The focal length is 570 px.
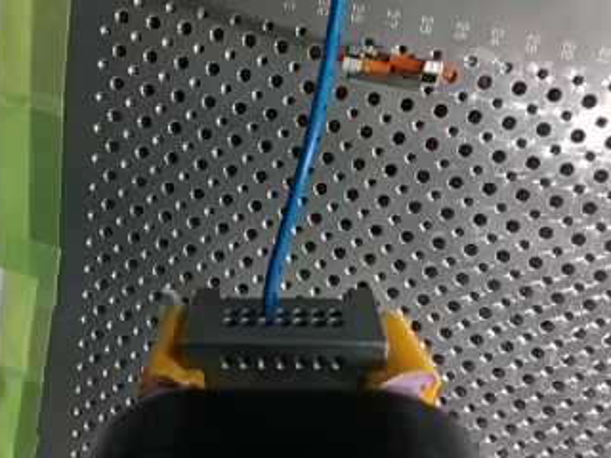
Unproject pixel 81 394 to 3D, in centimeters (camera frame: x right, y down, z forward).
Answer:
(-17.2, 12.6, 43.0)

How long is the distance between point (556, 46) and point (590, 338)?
184 millimetres

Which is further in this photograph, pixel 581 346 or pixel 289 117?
pixel 581 346

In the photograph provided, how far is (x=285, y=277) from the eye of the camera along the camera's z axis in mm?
388

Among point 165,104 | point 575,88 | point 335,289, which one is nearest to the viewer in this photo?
point 575,88

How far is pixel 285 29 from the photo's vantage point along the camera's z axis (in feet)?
1.132

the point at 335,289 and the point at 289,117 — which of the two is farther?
the point at 335,289

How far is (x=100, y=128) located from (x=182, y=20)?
8.9 cm

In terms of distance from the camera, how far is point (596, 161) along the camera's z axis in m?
0.350

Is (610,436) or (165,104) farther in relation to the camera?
(610,436)

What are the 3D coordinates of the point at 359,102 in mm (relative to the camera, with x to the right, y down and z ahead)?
(33, -77, 352)

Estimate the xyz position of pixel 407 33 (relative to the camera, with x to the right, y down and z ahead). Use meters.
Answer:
(0.059, -0.113, 0.340)

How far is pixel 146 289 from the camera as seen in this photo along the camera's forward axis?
0.400 m

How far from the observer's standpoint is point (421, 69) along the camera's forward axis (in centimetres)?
19.1

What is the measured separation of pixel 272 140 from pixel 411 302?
141mm

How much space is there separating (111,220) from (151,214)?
0.096ft

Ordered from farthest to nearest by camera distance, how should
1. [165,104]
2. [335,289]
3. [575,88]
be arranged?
[335,289], [165,104], [575,88]

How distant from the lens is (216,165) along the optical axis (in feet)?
1.217

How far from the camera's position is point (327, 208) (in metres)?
0.372

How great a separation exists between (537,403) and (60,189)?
1.164 feet

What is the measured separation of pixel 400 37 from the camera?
0.340m

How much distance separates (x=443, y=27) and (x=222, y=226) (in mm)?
183

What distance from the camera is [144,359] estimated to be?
1.366ft
